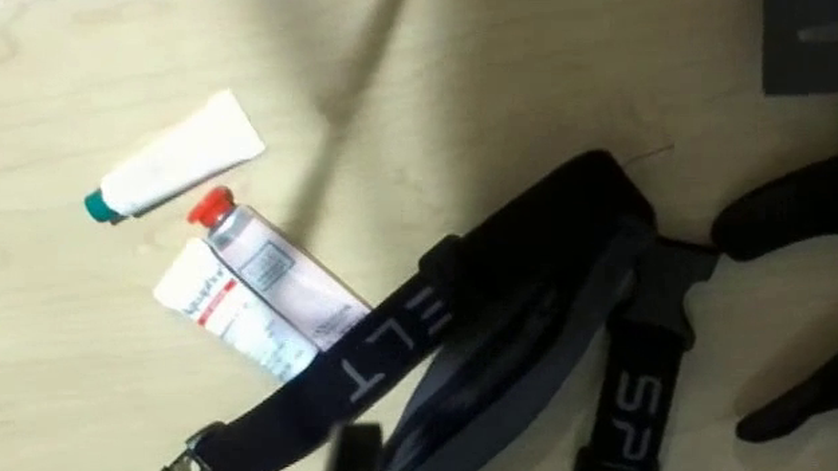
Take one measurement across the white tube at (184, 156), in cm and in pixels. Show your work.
Physical span ≈ 6.9 cm
Opposite edges: (89, 215), (247, 118)
Apparent span = √((247 - 89)² + (215 - 118)²) = 185 px
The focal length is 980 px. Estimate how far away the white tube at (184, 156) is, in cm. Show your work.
Depth = focal length · physical span / apparent span = 980 · 6.9 / 185 = 36.6 cm
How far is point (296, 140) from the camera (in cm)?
35.3
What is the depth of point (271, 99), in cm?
34.8
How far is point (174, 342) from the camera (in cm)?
39.4
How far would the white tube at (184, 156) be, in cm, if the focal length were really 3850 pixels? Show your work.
Depth = focal length · physical span / apparent span = 3850 · 6.9 / 185 = 143.6 cm
